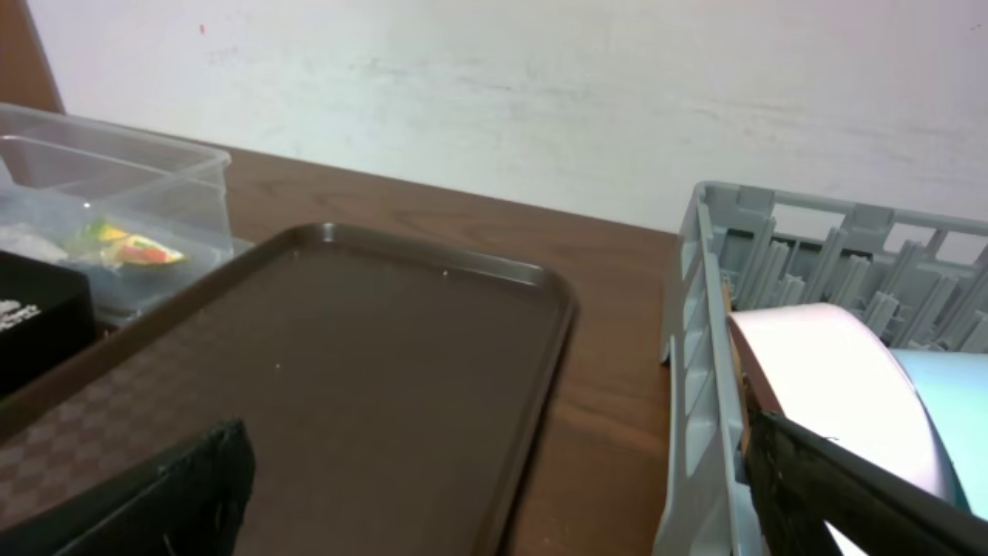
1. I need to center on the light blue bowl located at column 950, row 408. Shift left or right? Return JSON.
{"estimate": "right"}
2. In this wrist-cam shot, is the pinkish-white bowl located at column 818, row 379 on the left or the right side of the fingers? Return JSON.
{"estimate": "right"}
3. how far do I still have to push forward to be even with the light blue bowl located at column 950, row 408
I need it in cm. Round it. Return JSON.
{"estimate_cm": 8}
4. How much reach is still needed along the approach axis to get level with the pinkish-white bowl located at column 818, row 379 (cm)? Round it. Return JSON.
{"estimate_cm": 10}
